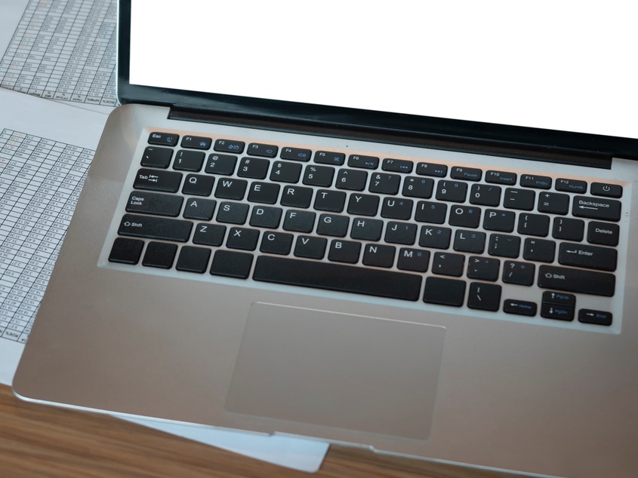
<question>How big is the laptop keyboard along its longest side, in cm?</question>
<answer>24.9</answer>
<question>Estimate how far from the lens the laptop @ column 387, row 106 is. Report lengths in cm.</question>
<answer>74.2</answer>
